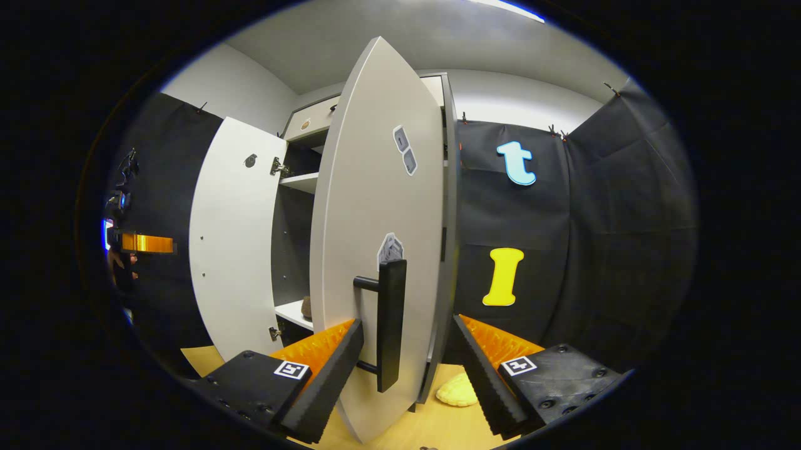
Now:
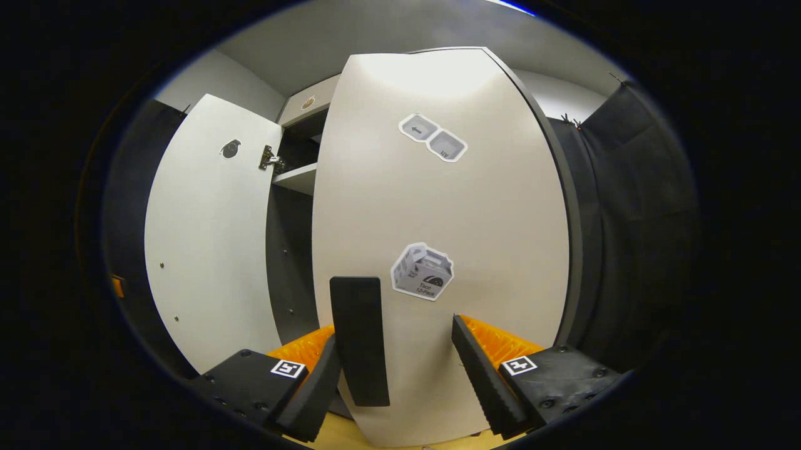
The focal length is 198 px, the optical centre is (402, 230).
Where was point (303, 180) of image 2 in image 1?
[305, 183]
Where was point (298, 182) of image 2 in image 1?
[300, 184]
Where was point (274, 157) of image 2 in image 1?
[281, 166]
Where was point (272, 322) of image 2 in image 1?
[270, 283]
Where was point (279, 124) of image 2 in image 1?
[284, 139]
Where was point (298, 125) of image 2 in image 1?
[299, 141]
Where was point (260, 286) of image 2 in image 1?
[265, 256]
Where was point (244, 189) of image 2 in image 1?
[259, 190]
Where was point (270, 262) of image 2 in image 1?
[274, 240]
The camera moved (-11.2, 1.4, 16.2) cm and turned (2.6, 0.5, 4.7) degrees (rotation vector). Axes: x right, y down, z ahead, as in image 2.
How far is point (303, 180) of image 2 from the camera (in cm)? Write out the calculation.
Match in image 1: (305, 183)
Lens distortion: too large to triangulate
Estimated depth ≈ 37.1 cm
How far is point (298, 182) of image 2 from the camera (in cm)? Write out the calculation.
Match in image 1: (300, 184)
Lens distortion: too large to triangulate
Estimated depth ≈ 37.7 cm
